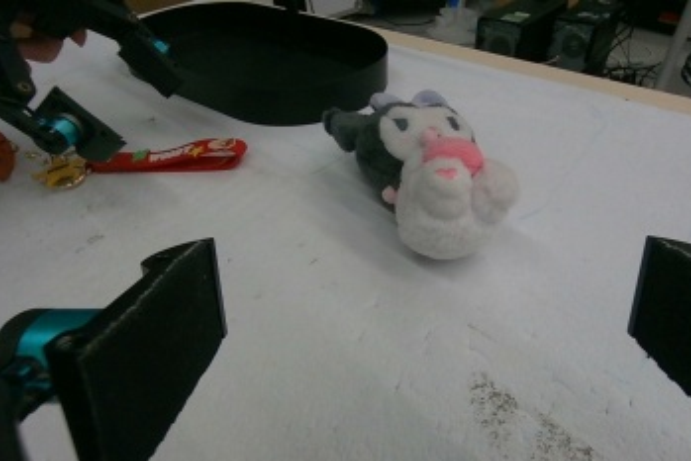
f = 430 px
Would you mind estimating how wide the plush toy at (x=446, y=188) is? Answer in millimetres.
57

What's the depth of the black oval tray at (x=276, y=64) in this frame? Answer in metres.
0.415

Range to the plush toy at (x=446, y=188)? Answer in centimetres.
17.7

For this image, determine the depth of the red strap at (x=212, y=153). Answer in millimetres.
277

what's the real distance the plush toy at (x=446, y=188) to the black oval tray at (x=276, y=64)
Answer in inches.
12.2

